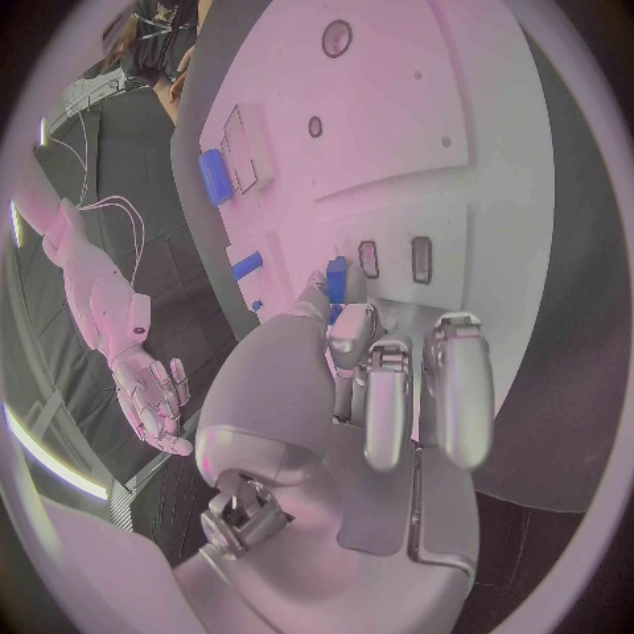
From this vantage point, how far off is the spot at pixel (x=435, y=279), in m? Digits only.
0.095
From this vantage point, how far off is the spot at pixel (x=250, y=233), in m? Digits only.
0.231
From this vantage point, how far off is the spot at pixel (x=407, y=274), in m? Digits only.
0.106
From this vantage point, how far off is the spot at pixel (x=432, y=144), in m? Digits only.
0.063
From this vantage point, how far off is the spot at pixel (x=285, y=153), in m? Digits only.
0.129
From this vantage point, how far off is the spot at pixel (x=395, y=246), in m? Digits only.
0.104
